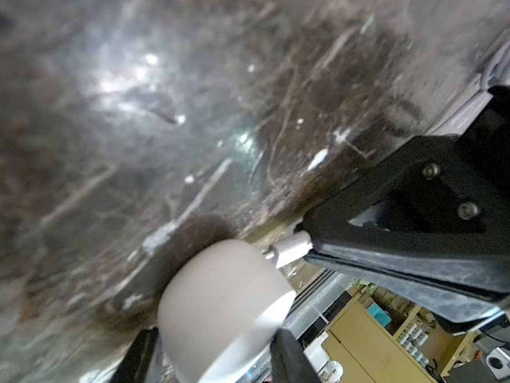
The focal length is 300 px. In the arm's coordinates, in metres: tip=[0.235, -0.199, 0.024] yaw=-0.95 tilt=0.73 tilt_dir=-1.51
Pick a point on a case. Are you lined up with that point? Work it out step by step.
Case: at (218, 315)
Spot straight below the gripper: (213, 344)
Error right in the image ≈ 0.001 m
Error up in the image ≈ 0.026 m
Image right, in the arm's axes = (cos(yaw), sin(yaw)) = (cos(-0.95), sin(-0.95)) = (0.582, -0.813)
Image up, in the arm's axes = (-sin(yaw), cos(yaw)) = (0.813, 0.582)
Move = error right × image right + error up × image up = 0.001 × (0.582, -0.813) + 0.026 × (0.813, 0.582) = (0.022, 0.014) m
Goal = tip + move = (0.235, -0.199) + (0.022, 0.014) = (0.257, -0.185) m
Length of the move = √(0.022² + 0.014²) = 0.026 m
Lined up (within 0.02 m)? 0.026 ≥ 0.02, so no
